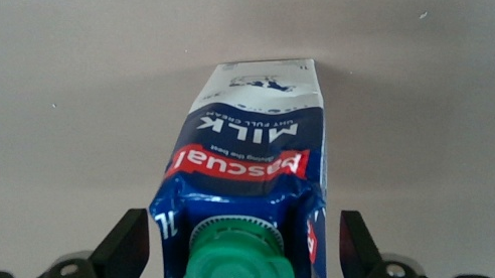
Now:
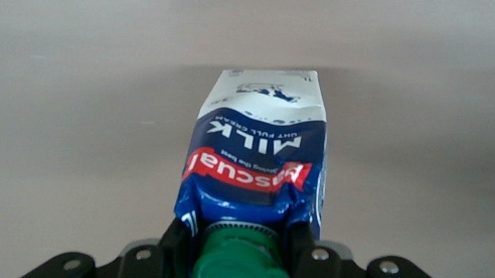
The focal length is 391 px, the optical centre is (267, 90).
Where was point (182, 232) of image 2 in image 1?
on the gripper
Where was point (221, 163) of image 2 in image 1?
moved
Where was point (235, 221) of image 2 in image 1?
moved
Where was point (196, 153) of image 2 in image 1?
moved
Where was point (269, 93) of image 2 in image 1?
moved
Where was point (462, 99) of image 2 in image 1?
out of view
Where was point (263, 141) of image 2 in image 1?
moved
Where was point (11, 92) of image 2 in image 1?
out of view
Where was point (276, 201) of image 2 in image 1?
moved
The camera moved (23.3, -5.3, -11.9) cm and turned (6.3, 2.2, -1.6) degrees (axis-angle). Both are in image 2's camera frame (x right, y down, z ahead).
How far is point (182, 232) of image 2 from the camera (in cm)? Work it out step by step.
Same point in image 1: it moves with the camera, so can't triangulate
Depth ≈ 13.5 cm
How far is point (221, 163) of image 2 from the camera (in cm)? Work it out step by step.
Same point in image 1: it moved, so can't triangulate
Depth ≈ 15.5 cm
